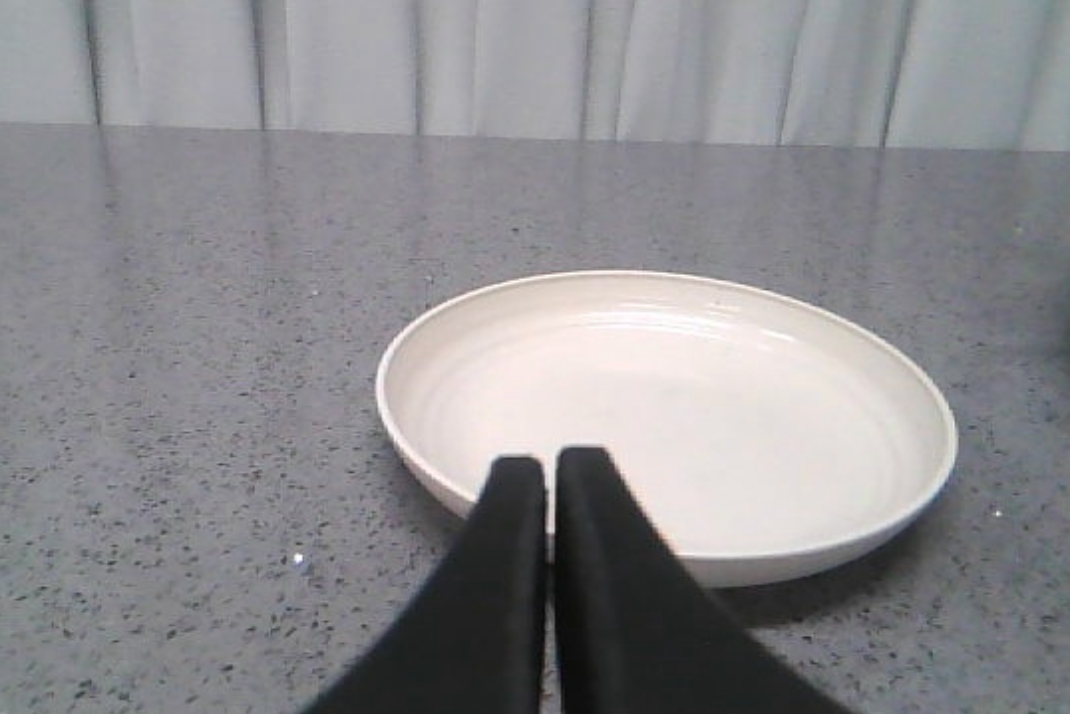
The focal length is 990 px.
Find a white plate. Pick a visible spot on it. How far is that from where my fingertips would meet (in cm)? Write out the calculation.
Where the fingertips would meet: at (547, 516), depth: about 12.0 cm
White plate: at (772, 434), depth: about 35.8 cm
Forward = object depth - fingertip depth = 35.8 - 12.0 = 23.8 cm
Right of the fingertips: about 8.2 cm
Down from the fingertips: about 3.0 cm
Total distance = sqrt(forward^2 + right^2 + down^2) = sqrt(23.8^2 + 8.2^2 + 3.0^2) = 25.4 cm
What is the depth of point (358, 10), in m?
0.734
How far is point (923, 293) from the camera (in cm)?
50.5
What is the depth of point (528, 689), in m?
0.071
